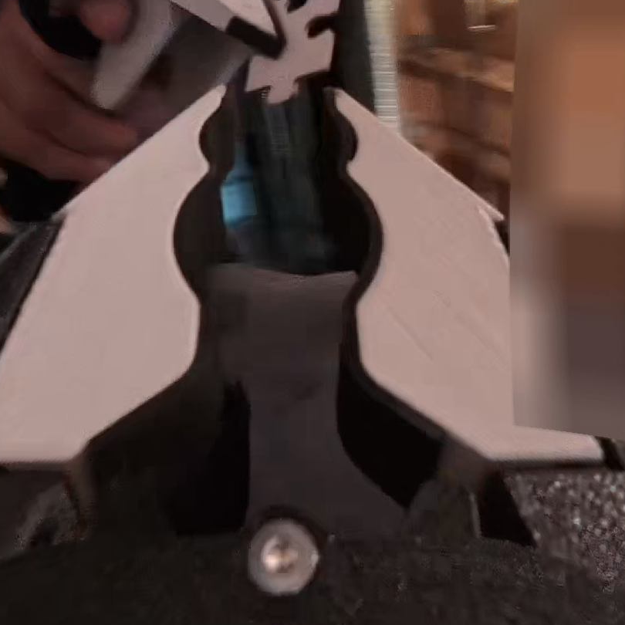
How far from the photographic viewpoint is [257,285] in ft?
1.529

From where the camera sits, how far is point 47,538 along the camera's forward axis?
64mm

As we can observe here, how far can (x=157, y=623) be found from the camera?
0.055 m

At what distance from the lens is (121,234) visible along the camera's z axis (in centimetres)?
9.0

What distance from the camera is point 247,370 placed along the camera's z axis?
0.407m

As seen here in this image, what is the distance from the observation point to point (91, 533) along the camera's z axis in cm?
7.1

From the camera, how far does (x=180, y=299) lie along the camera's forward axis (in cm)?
8.2
